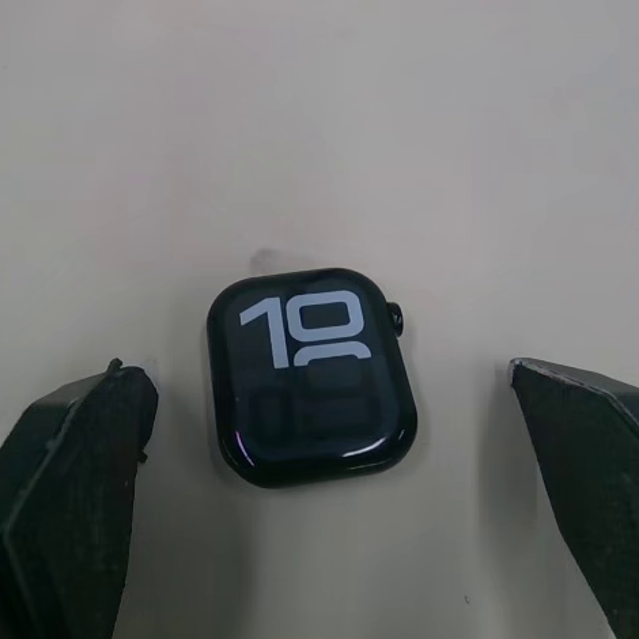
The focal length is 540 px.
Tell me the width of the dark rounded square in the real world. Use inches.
1.4 inches

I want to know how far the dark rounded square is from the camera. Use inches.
3.7 inches

